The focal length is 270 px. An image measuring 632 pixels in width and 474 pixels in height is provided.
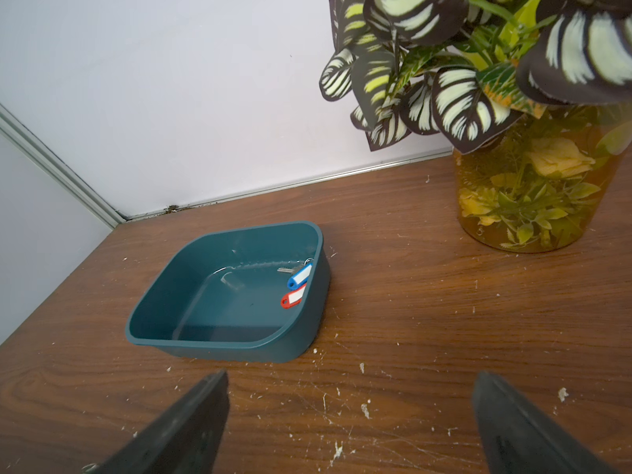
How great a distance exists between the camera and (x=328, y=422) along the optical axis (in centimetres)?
25.1

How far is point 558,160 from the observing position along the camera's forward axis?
20.8 centimetres

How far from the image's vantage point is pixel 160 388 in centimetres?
35.8

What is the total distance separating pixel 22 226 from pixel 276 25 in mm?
698

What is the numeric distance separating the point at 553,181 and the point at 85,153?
0.914 m

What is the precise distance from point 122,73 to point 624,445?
31.31 inches

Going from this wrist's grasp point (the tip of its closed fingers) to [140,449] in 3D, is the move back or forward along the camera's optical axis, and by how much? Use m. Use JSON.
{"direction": "back", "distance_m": 0.027}

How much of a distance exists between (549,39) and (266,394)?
0.348 metres

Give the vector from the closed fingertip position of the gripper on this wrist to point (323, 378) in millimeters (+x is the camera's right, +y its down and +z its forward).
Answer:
(1, 89, 187)

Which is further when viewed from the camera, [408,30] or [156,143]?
[156,143]

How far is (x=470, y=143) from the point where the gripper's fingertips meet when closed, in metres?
0.149

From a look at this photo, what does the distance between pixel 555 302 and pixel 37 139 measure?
1.037m

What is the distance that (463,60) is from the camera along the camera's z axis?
17.5 cm

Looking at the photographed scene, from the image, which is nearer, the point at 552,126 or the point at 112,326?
the point at 552,126

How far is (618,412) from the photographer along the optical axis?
17.5cm

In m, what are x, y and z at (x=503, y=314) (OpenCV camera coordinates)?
(0.191, 0.073, 0.253)

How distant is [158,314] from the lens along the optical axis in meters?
0.389

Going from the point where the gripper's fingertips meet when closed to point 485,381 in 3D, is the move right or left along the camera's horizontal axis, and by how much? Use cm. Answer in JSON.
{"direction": "right", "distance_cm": 4.4}

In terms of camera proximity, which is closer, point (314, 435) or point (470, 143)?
point (470, 143)

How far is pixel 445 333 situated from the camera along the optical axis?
0.263m

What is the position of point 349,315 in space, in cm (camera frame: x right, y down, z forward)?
(4.3, 8.9, 32.0)

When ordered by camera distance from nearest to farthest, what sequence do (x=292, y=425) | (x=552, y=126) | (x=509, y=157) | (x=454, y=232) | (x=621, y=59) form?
(x=621, y=59) < (x=552, y=126) < (x=509, y=157) < (x=292, y=425) < (x=454, y=232)

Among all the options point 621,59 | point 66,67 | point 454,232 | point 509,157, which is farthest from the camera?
point 66,67

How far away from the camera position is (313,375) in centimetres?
28.8

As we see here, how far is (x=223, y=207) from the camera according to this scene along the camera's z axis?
66.7cm

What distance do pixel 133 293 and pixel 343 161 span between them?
47.6cm

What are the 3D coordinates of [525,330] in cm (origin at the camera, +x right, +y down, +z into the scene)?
(20.0, 8.3, 23.5)
